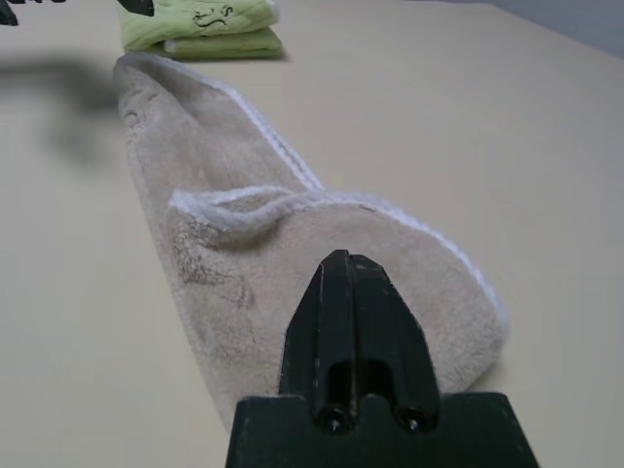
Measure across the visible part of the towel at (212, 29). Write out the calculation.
Physical span ≈ 15.7 cm
Edge pixels: (122, 29), (270, 29)
Span in the image = 270 − 122 = 148 px
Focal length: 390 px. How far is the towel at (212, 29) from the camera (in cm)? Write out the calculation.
Depth = focal length × physical span / span in the image = 390 × 15.7 / 148 = 41.4 cm
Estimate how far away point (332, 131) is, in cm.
33.2
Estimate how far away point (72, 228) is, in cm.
21.5
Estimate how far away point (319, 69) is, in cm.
43.2
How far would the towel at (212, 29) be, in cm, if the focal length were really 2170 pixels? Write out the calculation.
Depth = focal length × physical span / span in the image = 2170 × 15.7 / 148 = 230.2 cm
